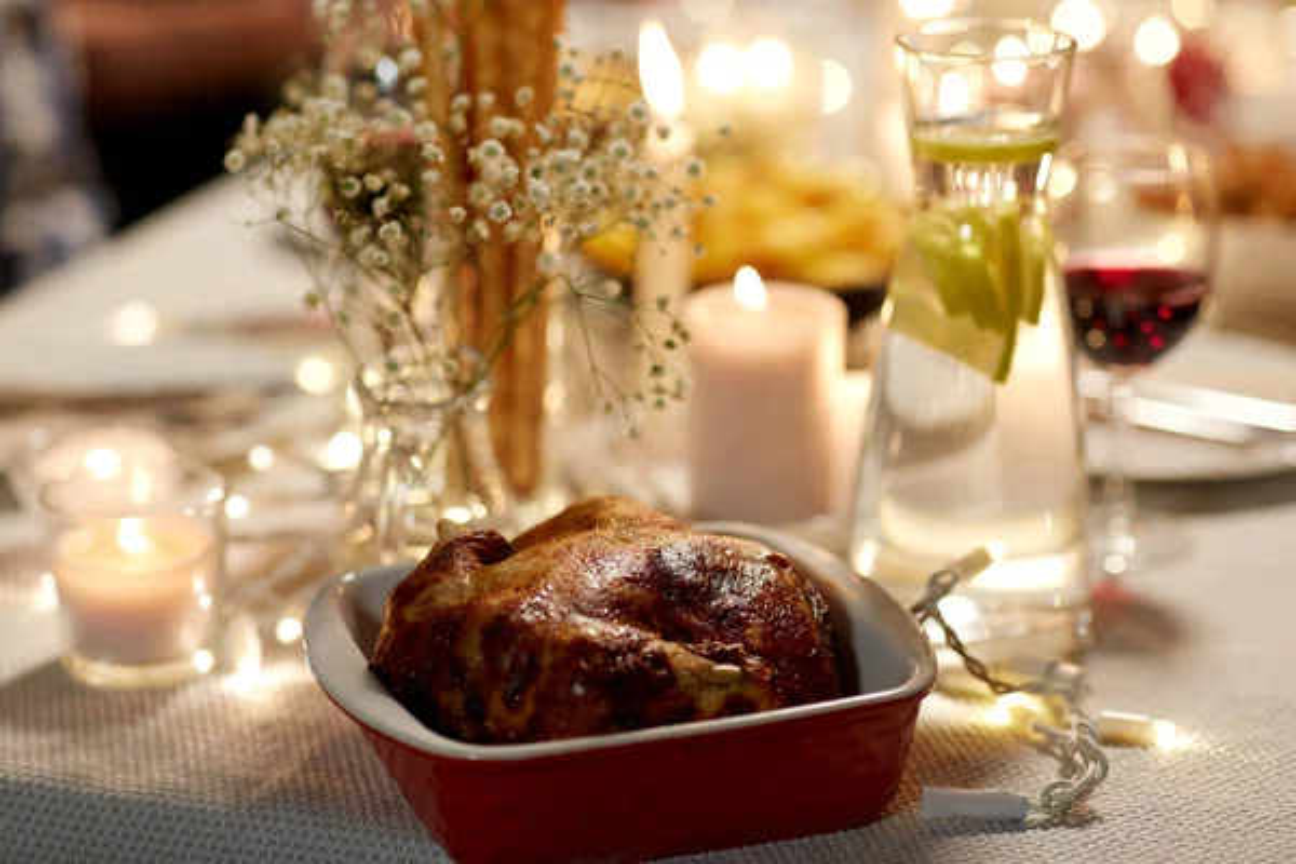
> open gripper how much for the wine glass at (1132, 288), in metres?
0.066m
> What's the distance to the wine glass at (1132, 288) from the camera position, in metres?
1.265m
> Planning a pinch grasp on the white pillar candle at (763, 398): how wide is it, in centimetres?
6.7cm
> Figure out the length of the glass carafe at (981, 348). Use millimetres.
263mm
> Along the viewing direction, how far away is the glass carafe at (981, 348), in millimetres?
1135mm
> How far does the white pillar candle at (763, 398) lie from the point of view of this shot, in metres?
1.307m
